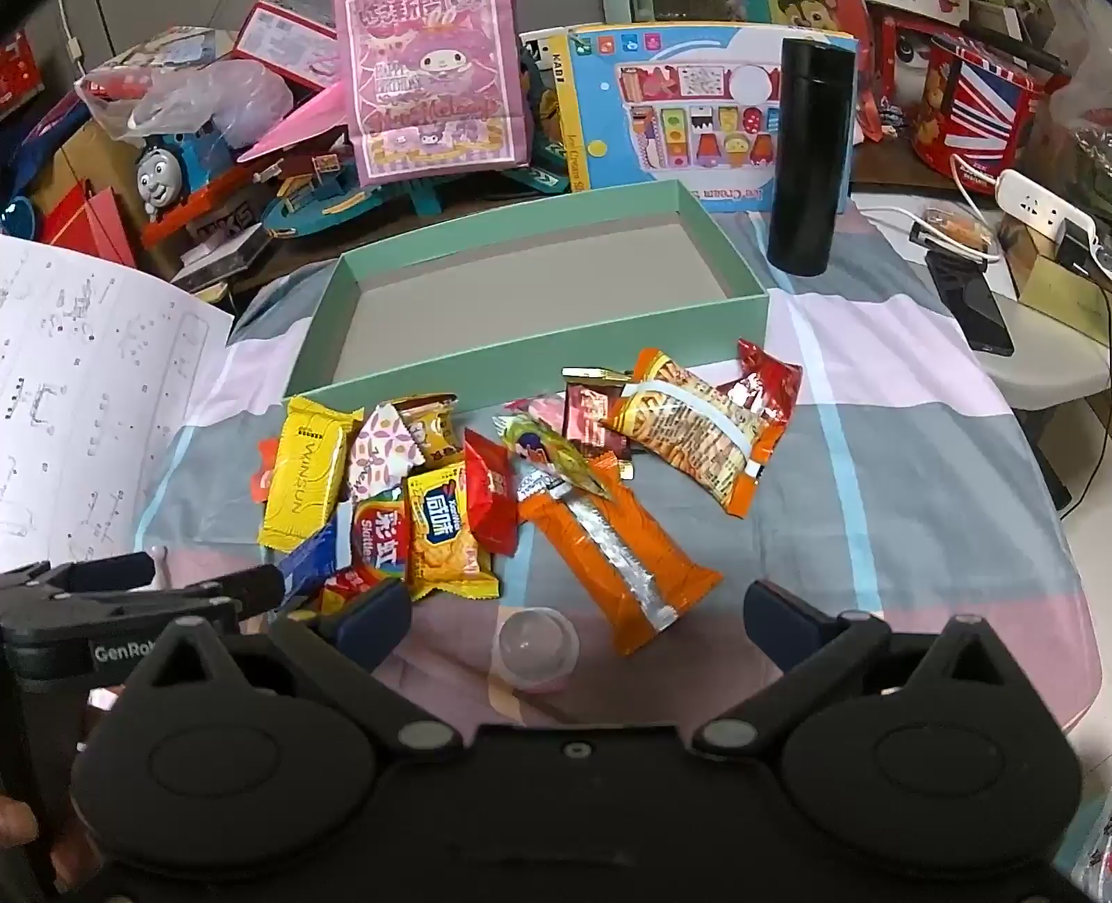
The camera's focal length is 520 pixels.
1. Where, left or right, would the yellow WINSUN packet at (311, 459) be in a top-bottom flipped copy of the picture?
left
2. To crop this photo so the red packet at (488, 471) is cut out but the yellow WINSUN packet at (311, 459) stays in, which side should be trimmed: right or left?
right
